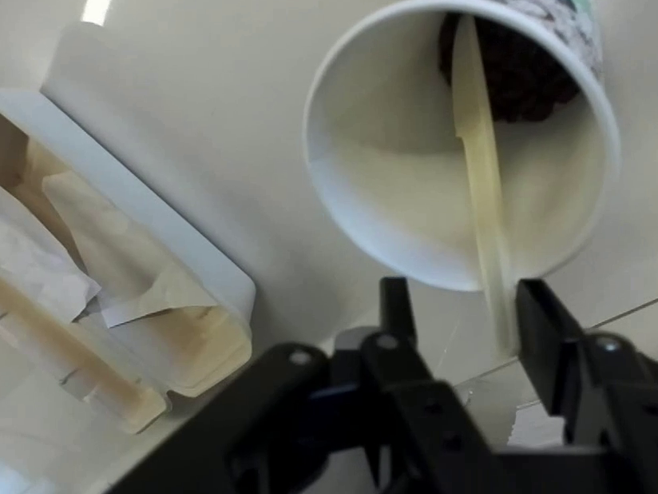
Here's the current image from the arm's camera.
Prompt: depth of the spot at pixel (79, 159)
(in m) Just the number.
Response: 0.349

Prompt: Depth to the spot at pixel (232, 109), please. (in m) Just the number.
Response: 0.327

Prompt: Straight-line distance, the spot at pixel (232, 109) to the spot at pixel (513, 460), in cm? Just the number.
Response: 27.2

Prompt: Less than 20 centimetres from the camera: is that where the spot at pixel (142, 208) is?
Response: No

